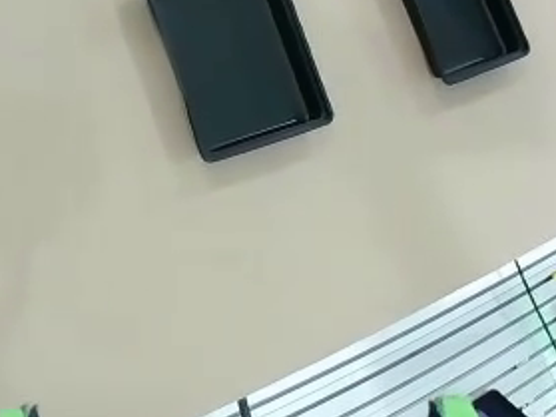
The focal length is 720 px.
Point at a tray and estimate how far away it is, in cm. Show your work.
Pixel: (228, 24)
Endpoints: (174, 68), (300, 24)
Size in pixels = √((300 − 174)² + (68 − 24)²) = 133 px
Actual size ≈ 13.1 cm
Distance from the camera = focal length × actual size / size in pixels = 720 × 13.1 / 133 = 70.9 cm
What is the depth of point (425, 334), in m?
0.872
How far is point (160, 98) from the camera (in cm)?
65.4
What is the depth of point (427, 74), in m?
0.757
